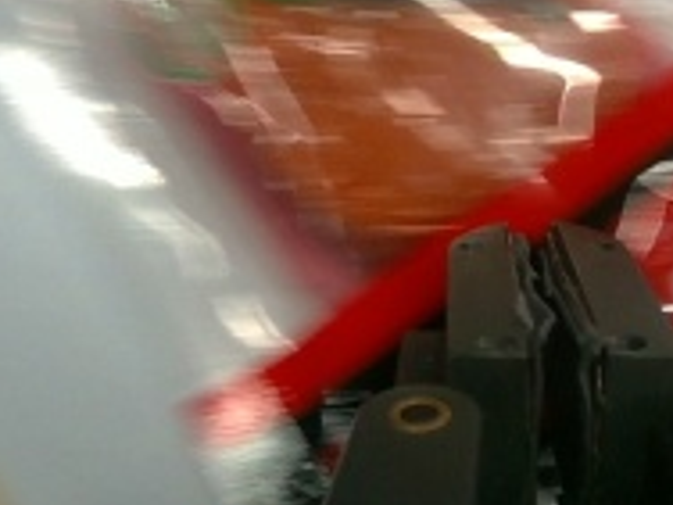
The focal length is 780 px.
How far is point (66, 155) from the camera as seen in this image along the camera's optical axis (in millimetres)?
141

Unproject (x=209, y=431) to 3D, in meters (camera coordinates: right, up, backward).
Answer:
(-0.017, -0.025, -0.112)

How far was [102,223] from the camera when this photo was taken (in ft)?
0.44

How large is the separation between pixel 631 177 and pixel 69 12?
99mm

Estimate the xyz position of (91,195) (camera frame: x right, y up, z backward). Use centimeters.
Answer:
(-4.0, 0.9, -13.6)

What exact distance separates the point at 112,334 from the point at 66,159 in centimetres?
3.2

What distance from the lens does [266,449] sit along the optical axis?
0.330 ft

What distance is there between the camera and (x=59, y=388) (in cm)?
13.0

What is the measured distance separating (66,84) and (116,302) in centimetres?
3.8

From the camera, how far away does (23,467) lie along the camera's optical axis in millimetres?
128

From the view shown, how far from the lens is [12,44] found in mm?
151

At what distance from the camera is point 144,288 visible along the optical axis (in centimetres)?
12.8

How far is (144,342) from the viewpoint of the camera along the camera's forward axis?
0.13 meters

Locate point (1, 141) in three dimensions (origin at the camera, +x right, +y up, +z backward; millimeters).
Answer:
(-57, 19, -145)

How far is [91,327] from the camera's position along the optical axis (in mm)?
133
